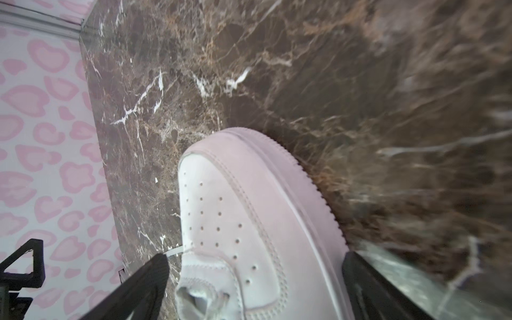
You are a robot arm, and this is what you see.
The sole: left or right of the hand? Right.
The white shoe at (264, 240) is the target. How far do I shift sideways and vertically to align? 0.5 centimetres to the right, 1.2 centimetres up.
To line the tool tip up with the sole, do you move up or down in the image? Up.
Along the approach vector, what's the offset from the TCP to the sole? 1.3 centimetres.
